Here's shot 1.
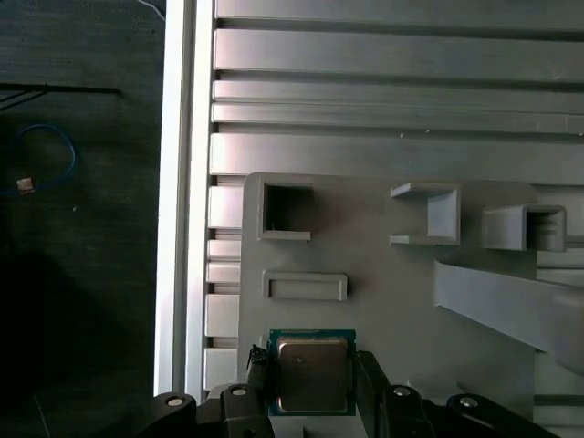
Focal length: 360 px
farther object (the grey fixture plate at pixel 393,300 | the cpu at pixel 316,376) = grey fixture plate
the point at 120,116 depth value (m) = 1.12
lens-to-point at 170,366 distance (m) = 0.26
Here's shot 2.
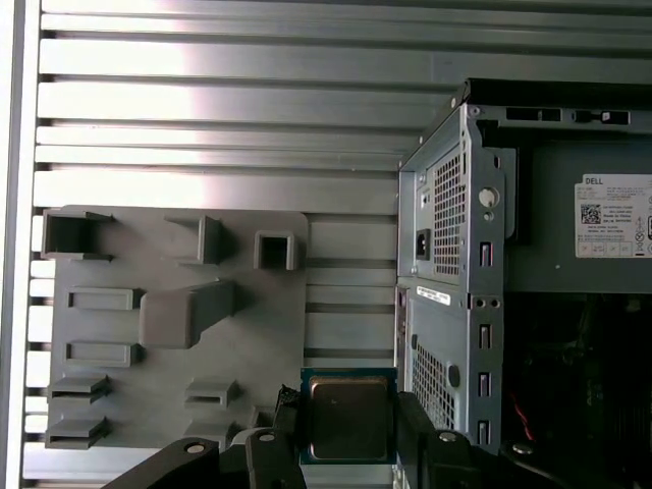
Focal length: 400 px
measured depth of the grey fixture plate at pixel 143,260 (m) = 0.35
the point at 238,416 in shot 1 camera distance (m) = 0.09
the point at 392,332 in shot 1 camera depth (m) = 0.26
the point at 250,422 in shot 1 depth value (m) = 0.09
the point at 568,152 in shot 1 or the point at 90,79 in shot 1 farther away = point at 90,79 in shot 1
